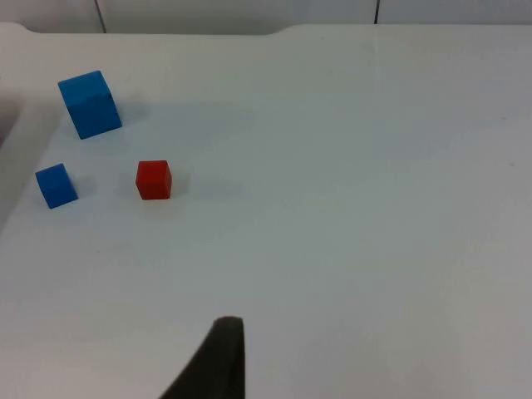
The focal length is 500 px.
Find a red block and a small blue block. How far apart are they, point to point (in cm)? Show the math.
Red block: at (154, 179), depth ≈ 50.7 cm
Small blue block: at (57, 185), depth ≈ 50.7 cm
Gap across the image ≈ 9.5 cm
Depth gap = 50.7 − 50.7 = 0.0 cm
Total distance = √(gap across the image² + depth gap²) = √(9.5² + 0.0²) = 9.5 cm
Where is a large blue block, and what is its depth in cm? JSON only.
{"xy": [90, 103], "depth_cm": 56.2}
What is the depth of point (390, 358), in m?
0.402
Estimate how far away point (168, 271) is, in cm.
46.5
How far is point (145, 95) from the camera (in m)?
0.640
